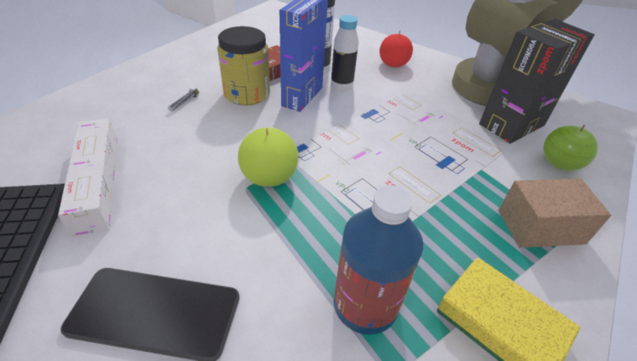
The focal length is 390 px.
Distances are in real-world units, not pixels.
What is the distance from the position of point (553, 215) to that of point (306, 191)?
0.296 meters

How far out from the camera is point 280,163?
489mm

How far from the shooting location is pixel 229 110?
662 millimetres

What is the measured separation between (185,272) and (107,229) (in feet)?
0.391

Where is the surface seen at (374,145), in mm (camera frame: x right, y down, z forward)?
(87, -54, 610)

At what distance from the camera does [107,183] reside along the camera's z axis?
49.6 centimetres

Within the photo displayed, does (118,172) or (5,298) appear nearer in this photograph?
(5,298)

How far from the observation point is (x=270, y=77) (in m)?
0.730

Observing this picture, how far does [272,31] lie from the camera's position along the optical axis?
89.3cm

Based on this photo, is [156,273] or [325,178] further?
[325,178]

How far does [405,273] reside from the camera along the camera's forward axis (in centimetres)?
32.2

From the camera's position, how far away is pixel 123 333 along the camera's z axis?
1.222 feet

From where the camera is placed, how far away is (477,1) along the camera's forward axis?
66.0 cm

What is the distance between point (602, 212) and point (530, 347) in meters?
0.199

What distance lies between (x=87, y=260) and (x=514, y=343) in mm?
450

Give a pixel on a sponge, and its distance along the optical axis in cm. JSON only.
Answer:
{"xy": [506, 317], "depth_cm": 38.0}

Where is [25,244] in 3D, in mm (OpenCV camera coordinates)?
(-321, 70, 429)

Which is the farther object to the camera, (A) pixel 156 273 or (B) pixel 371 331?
(A) pixel 156 273

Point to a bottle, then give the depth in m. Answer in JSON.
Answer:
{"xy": [377, 262], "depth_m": 0.313}

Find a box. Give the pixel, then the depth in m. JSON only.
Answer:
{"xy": [533, 78], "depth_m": 0.560}
